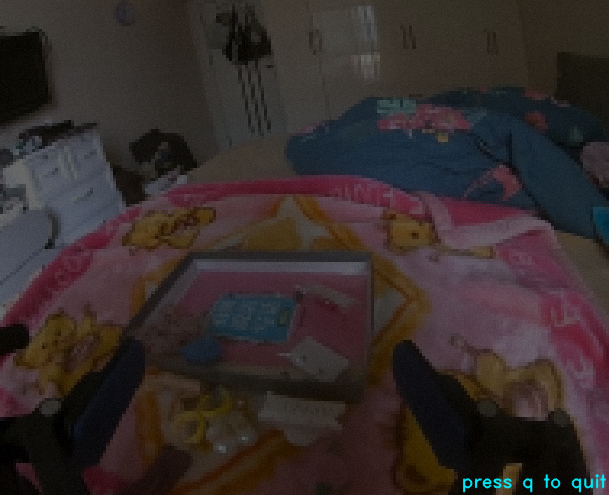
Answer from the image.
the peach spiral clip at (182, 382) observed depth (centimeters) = 29.6
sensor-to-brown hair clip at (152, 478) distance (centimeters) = 18.7
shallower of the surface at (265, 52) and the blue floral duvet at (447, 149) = blue floral duvet at (447, 149)
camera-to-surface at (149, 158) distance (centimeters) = 202.4
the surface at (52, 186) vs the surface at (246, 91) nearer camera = surface at (52, 186)
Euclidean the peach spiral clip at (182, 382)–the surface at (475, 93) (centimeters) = 125.8
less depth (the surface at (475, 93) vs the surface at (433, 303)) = surface at (433, 303)
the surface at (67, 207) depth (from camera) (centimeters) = 115.9
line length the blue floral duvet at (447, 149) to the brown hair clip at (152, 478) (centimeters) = 70.7
